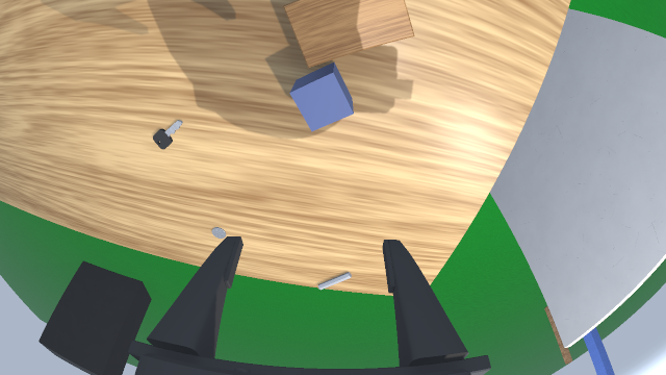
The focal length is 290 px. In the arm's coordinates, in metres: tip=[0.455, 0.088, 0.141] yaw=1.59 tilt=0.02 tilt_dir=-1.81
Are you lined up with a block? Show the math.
Block: at (323, 97)
Where the gripper would land: (326, 113)
Offset right in the picture: about 0.000 m
Offset up in the picture: about 0.028 m
Picture right, in the arm's axes = (cos(yaw), sin(yaw)) = (cos(1.59), sin(1.59)) = (-0.019, 1.000)
Picture up, in the arm's axes = (-sin(yaw), cos(yaw)) = (-1.000, -0.019)
Move = offset right * picture right + offset up * picture up = 0.000 * (-0.019, 1.000) + 0.028 * (-1.000, -0.019) = (-0.028, -0.001) m
Goal = tip + move = (0.455, 0.088) + (-0.028, -0.001) = (0.427, 0.087) m
Distance to move = sqrt((-0.028)^2 + (-0.001)^2) = 0.028 m
Lined up (within 0.02 m)? 0.028 >= 0.02, so no
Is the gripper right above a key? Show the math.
Key: at (165, 135)
Where the gripper would land: (326, 113)
Offset right in the picture: about -0.166 m
Offset up in the picture: about -0.018 m
Picture right, in the arm's axes = (cos(yaw), sin(yaw)) = (cos(1.59), sin(1.59)) = (-0.019, 1.000)
Picture up, in the arm's axes = (-sin(yaw), cos(yaw)) = (-1.000, -0.019)
Move = offset right * picture right + offset up * picture up = -0.166 * (-0.019, 1.000) + (-0.018) * (-1.000, -0.019) = (0.021, -0.166) m
Goal = tip + move = (0.455, 0.088) + (0.021, -0.166) = (0.476, -0.078) m
Distance to move = sqrt(0.021^2 + (-0.166)^2) = 0.167 m
Lined up (within 0.02 m)? 0.167 >= 0.02, so no
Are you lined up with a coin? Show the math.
Coin: at (219, 232)
Where the gripper would land: (326, 113)
Offset right in the picture: about -0.136 m
Offset up in the picture: about -0.156 m
Picture right, in the arm's axes = (cos(yaw), sin(yaw)) = (cos(1.59), sin(1.59)) = (-0.019, 1.000)
Picture up, in the arm's axes = (-sin(yaw), cos(yaw)) = (-1.000, -0.019)
Move = offset right * picture right + offset up * picture up = -0.136 * (-0.019, 1.000) + (-0.156) * (-1.000, -0.019) = (0.159, -0.133) m
Goal = tip + move = (0.455, 0.088) + (0.159, -0.133) = (0.614, -0.045) m
Distance to move = sqrt(0.159^2 + (-0.133)^2) = 0.207 m
Lined up (within 0.02 m)? 0.207 >= 0.02, so no
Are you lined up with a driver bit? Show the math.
Driver bit: at (334, 280)
Where the gripper would land: (326, 113)
Offset right in the picture: about 0.011 m
Offset up in the picture: about -0.238 m
Picture right, in the arm's axes = (cos(yaw), sin(yaw)) = (cos(1.59), sin(1.59)) = (-0.019, 1.000)
Picture up, in the arm's axes = (-sin(yaw), cos(yaw)) = (-1.000, -0.019)
Move = offset right * picture right + offset up * picture up = 0.011 * (-0.019, 1.000) + (-0.238) * (-1.000, -0.019) = (0.238, 0.016) m
Goal = tip + move = (0.455, 0.088) + (0.238, 0.016) = (0.693, 0.104) m
Distance to move = sqrt(0.238^2 + 0.016^2) = 0.239 m
Lined up (within 0.02 m)? 0.239 >= 0.02, so no
